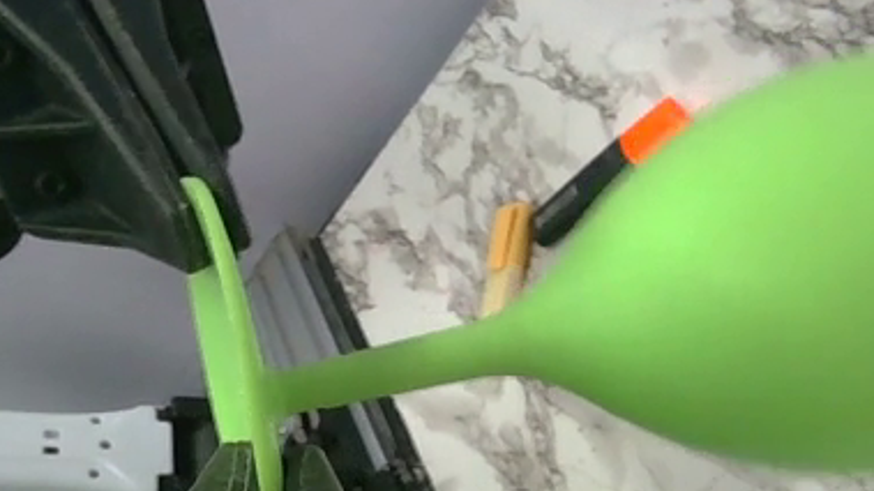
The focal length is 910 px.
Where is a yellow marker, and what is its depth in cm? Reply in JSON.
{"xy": [508, 252], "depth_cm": 54.0}
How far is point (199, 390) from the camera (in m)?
0.896
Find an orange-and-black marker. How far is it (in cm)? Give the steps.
Pixel: (554, 217)
Edges: (533, 238), (678, 106)
Size in the image = sqrt((678 - 533)**2 + (238 - 106)**2) = 196 px
True size ~ 10.6 cm
Depth = focal length * true size / size in the image = 910 * 10.6 / 196 = 49.2 cm
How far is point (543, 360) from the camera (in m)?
0.154
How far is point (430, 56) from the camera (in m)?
0.721
